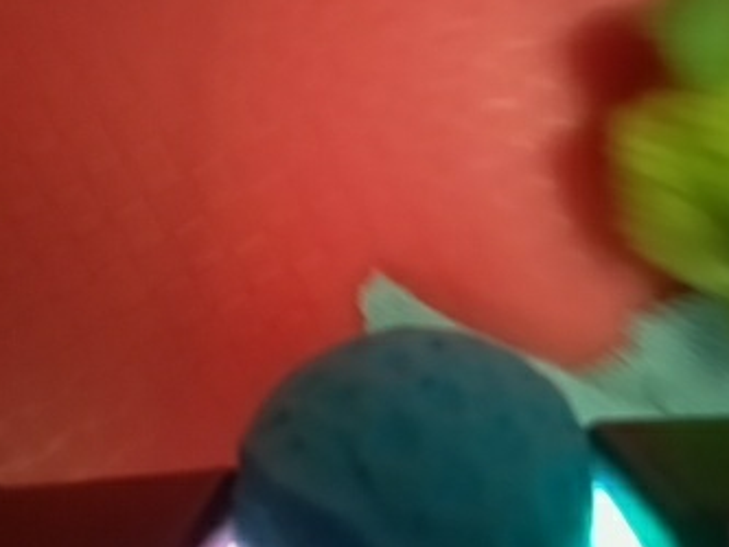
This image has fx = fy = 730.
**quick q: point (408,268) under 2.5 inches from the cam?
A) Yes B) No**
B)

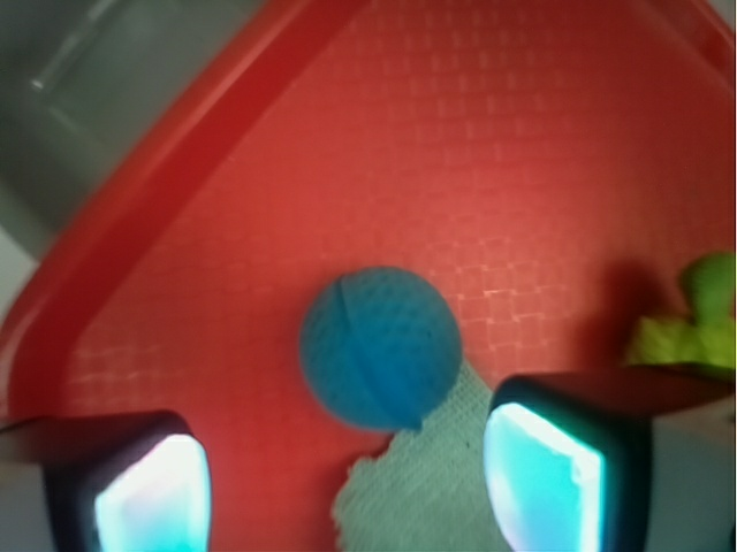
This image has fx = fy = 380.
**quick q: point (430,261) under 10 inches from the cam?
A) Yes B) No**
A)

